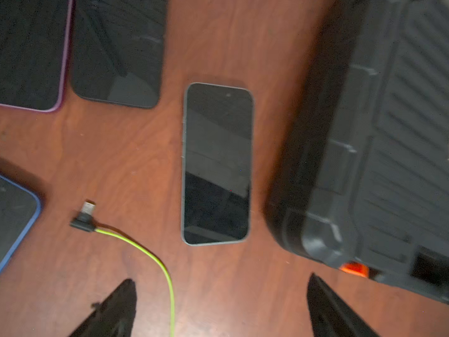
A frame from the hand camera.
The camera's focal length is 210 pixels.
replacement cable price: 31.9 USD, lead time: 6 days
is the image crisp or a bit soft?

It's a bit soft, with fine detail slightly blurred.

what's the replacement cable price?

The replacement cable costs 31.9 USD.

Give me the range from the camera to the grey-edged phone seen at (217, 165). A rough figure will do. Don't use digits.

Twenty-two centimetres

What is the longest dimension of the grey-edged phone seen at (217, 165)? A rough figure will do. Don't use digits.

Fifteen centimetres

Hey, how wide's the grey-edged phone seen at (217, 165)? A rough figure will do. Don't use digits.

Seven centimetres

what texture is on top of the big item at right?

Raised parallel ridges

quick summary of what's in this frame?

Several phones, a yellow-green cable with an angled plug and a large black case sit on a reddish-brown wooden surface, with dark gripper tips at the bottom edge.

